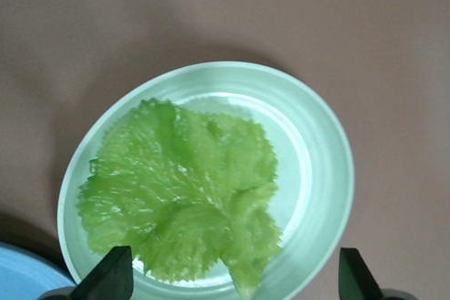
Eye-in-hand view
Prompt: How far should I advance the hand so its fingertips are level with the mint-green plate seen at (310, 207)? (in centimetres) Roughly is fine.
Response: 11 centimetres.

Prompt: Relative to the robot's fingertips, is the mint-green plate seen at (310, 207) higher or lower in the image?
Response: Higher.

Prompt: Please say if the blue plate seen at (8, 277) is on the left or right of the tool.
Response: Left.

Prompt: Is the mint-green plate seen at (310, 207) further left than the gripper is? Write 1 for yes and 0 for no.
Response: 0

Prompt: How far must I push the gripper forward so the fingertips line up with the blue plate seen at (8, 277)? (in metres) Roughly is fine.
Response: 0.04 metres.

